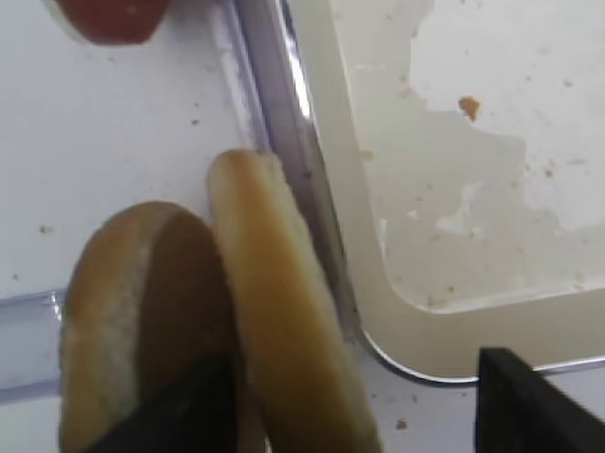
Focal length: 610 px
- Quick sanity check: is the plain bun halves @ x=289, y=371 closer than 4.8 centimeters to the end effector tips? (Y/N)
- Y
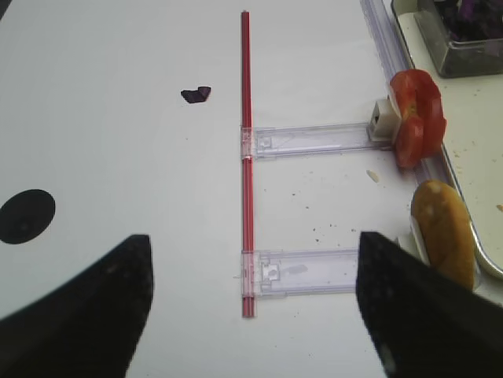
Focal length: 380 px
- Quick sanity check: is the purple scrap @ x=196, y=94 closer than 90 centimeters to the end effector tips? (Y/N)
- Y
